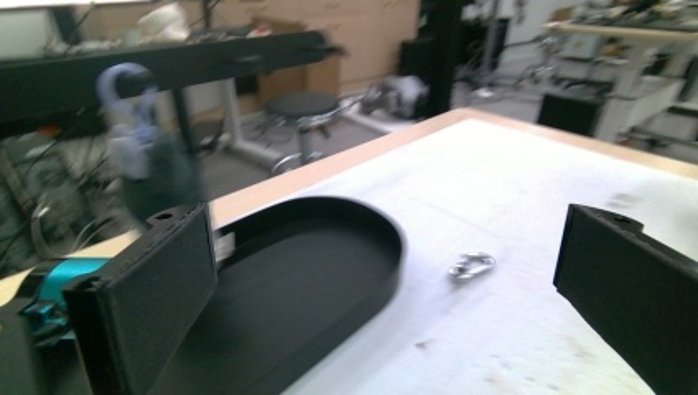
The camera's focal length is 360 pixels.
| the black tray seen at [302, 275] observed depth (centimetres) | 32 |
